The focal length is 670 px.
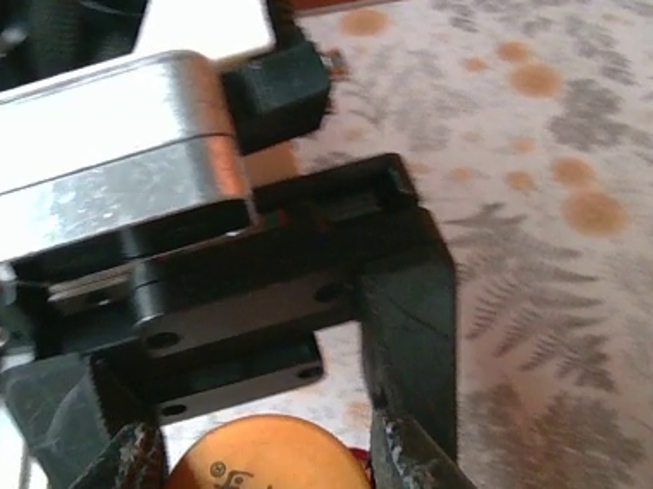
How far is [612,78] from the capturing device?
584 millimetres

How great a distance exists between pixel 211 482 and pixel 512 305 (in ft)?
1.303

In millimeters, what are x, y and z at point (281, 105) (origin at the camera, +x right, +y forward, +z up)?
(-7, 100, 21)

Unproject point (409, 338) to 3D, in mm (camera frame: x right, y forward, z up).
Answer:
(17, 141, -19)

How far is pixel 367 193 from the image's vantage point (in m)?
0.160

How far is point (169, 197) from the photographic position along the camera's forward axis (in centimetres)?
8.8

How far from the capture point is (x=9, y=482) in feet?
1.305

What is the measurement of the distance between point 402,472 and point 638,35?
2.083 ft

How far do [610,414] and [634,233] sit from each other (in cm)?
13.9

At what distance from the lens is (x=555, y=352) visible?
1.433ft

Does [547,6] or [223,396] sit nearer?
[223,396]

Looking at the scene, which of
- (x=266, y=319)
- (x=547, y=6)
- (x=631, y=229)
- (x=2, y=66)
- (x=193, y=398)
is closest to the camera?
(x=266, y=319)

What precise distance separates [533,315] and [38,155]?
1.344 ft

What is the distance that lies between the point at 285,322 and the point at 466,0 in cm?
57.8

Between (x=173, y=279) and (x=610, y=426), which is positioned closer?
(x=173, y=279)

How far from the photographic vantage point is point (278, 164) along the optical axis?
0.156m

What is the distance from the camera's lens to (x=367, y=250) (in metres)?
0.148

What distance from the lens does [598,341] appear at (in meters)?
0.440

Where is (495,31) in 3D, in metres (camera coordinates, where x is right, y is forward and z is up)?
(0.154, 0.633, 0.196)

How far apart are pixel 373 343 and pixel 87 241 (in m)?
0.075

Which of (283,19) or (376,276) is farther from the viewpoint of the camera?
(376,276)

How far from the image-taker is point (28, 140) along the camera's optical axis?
3.41 inches

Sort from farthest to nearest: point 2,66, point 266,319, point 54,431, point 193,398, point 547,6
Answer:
point 547,6, point 2,66, point 193,398, point 266,319, point 54,431
